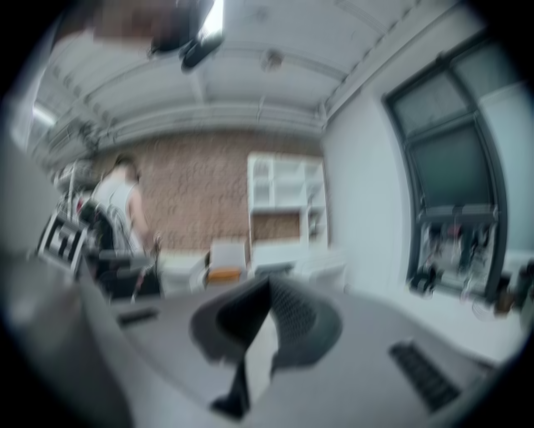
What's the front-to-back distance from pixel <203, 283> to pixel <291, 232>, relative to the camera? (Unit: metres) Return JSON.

{"value_m": 0.64}

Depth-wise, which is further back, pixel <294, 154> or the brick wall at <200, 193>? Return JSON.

{"value": "pixel <294, 154>"}

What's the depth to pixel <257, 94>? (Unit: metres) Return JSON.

{"value_m": 1.43}

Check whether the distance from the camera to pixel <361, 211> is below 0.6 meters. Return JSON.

{"value": false}

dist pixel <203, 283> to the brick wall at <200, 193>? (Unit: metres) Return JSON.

{"value_m": 1.10}

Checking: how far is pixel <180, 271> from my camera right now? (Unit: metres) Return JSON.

{"value_m": 0.90}

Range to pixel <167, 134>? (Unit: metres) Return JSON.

{"value_m": 1.46}

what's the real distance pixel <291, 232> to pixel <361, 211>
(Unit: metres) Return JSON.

{"value_m": 0.95}

